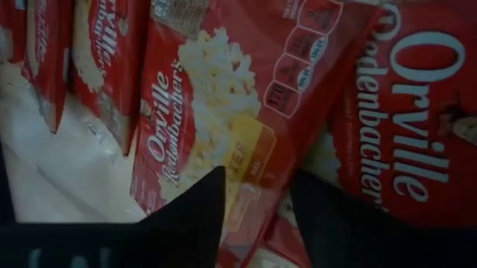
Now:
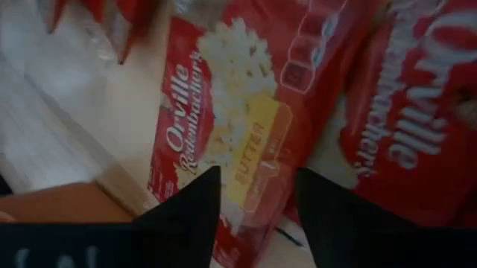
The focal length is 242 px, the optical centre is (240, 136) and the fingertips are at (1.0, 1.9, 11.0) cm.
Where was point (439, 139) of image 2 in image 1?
[444, 165]
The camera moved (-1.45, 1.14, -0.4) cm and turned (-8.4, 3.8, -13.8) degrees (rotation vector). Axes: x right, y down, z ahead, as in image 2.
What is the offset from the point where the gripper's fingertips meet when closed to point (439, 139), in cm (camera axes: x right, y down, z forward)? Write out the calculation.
Match in image 1: (444, 165)
Lens distortion: small
Without the rotation = (444, 165) rotated by (8.4, -3.8, 13.8) degrees = (407, 172)
Parallax in y = 172 - 139 = 33 px
Pixels from centre = 172 - 136 = 36 px
Depth = (focal length * move down - pixels from centre * move ahead) / parallax = (242 * 1.14 - 36 * (-0.4)) / 33 = (275.88 - (-14.4)) / 33 = 290.28 / 33 = 8.8 cm
Right of the camera = (x - centre x) * depth / focal length = (439 - 240) * 8.8 / 242 = 7.2 cm
Down from the camera = (y - centre y) * depth / focal length = (139 - 136) * 8.8 / 242 = 0.1 cm
From the fingertips = (right, down, depth) - fingertips = (7.2, 0.1, 8.8) - (1.0, 1.9, 11.0) = (6.2, -1.8, -2.2) cm
Between the fingers? no
